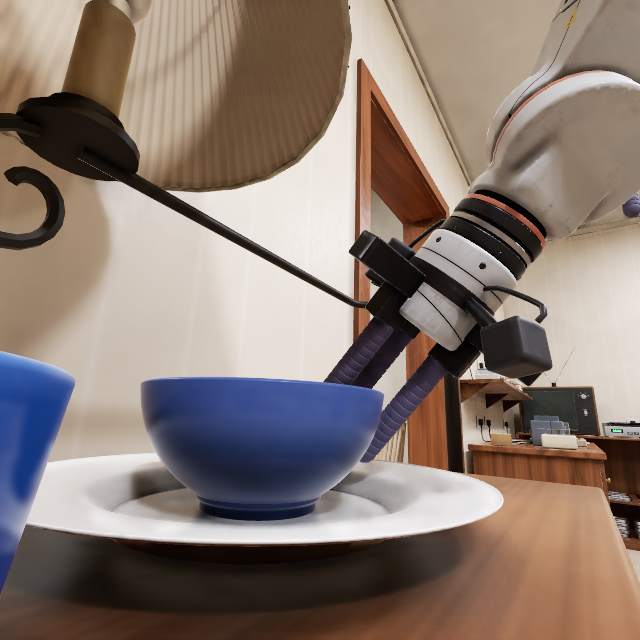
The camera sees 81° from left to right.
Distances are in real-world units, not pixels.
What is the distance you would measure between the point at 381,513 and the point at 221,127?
54.6 cm

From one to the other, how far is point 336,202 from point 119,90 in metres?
0.871

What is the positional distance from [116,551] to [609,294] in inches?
178.86

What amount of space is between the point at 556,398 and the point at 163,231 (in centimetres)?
362.2

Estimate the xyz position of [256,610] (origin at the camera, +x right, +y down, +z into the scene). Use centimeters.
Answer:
(-2.0, 9.0, 11.5)

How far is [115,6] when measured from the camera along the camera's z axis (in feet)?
1.097

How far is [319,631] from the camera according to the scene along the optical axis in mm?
105

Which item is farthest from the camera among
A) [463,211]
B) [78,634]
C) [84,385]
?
[84,385]

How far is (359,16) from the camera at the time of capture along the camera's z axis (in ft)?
4.928

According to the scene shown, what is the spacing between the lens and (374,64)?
5.196ft

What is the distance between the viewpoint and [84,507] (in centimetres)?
14.8

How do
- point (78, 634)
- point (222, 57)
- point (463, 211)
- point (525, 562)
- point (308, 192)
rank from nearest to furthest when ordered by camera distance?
point (78, 634) < point (525, 562) < point (463, 211) < point (222, 57) < point (308, 192)

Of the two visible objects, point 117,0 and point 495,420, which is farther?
point 495,420

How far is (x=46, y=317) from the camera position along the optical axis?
47.2 centimetres

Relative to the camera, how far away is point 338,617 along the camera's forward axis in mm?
113

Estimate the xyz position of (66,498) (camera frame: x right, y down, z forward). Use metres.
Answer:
(-0.110, 0.078, 0.162)

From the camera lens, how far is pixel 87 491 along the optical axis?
0.632 ft

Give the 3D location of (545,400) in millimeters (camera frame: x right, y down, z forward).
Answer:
(2005, 716, 3304)

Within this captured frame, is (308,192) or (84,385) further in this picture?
(308,192)

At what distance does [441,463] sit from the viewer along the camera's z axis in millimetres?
1953

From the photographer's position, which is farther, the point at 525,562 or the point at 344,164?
the point at 344,164

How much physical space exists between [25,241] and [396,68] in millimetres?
2056

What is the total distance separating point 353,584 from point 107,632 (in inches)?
3.11
